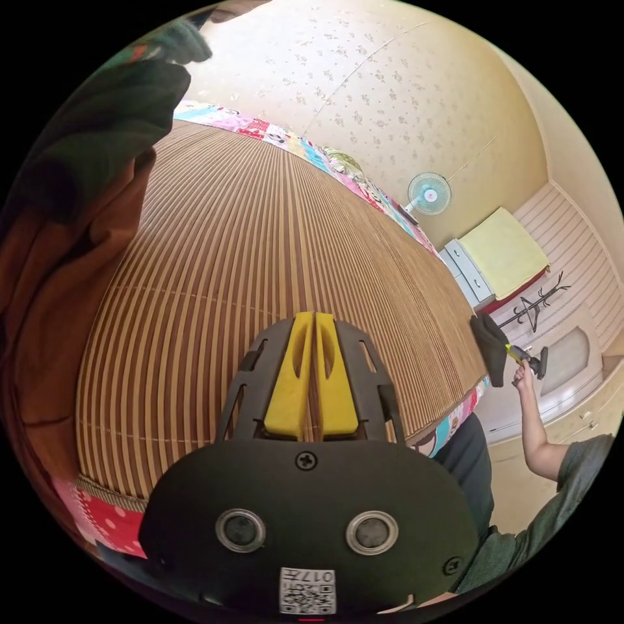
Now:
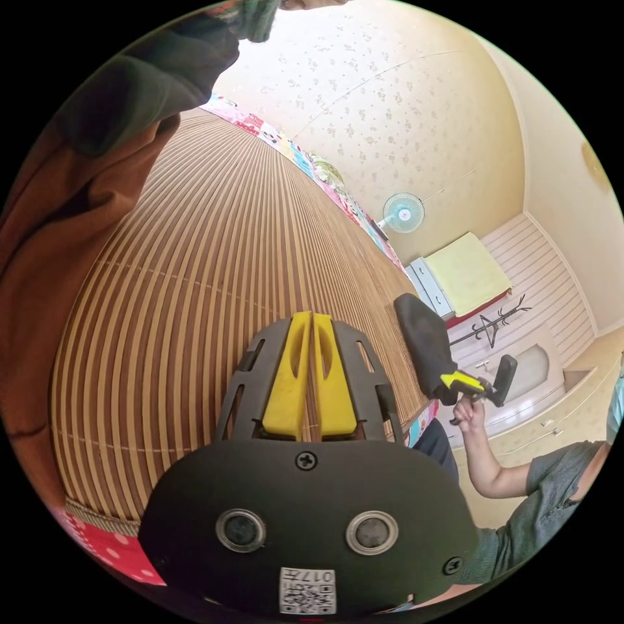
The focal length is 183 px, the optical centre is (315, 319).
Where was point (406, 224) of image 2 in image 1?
[434, 205]
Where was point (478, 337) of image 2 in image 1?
[519, 321]
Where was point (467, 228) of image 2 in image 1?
[498, 203]
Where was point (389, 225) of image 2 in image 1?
[417, 209]
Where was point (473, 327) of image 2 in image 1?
[515, 311]
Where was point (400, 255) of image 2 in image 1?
[433, 238]
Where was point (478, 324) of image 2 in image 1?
[520, 307]
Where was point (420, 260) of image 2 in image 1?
[454, 242]
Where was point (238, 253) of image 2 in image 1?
[235, 261]
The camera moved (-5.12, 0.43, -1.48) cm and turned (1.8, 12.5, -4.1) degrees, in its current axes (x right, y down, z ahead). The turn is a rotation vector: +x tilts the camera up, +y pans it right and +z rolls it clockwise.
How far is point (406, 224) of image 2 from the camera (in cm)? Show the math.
Same point in image 1: (434, 205)
Lens distortion: too large to triangulate
Depth by eye ≈ 190.0 cm
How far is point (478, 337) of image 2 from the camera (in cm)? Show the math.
Same point in image 1: (519, 321)
Lens distortion: too large to triangulate
Depth by eye ≈ 252.5 cm
